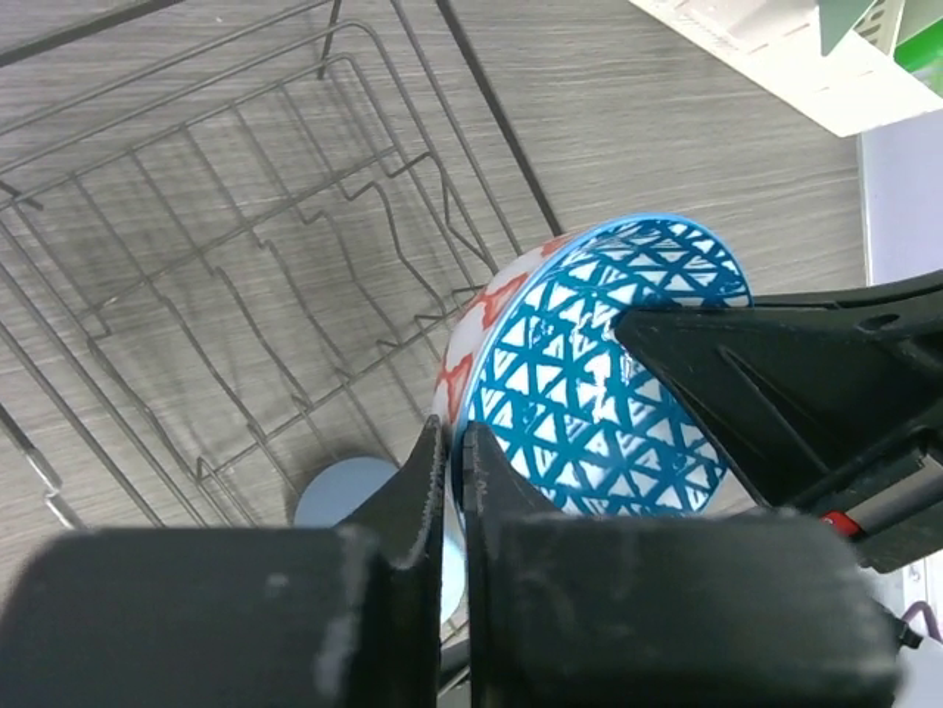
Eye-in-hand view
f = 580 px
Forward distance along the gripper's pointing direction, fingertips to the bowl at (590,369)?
about 5.0 cm
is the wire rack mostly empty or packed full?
mostly empty
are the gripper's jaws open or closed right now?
closed on something
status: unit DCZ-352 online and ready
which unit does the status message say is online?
the status message says unit DCZ-352 is online.
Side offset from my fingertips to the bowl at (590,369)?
4.6 cm right
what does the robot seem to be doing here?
handling a bowl by a dish rack
